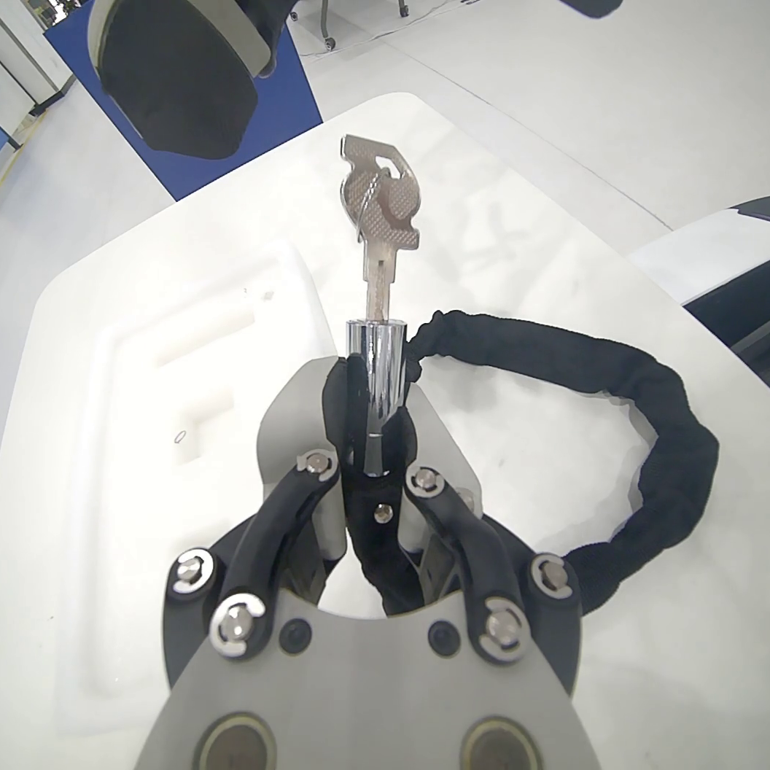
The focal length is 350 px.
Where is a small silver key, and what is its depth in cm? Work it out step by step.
Location: (380, 204)
Opposite edges: (380, 143), (380, 320)
Span in the image = 320 - 143 = 177 px
Real span ≈ 5.0 cm
Depth = focal length × real span / span in the image = 350 × 5.0 / 177 = 9.9 cm
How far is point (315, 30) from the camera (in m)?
2.650
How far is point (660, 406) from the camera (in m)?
0.173
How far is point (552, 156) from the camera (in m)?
1.221
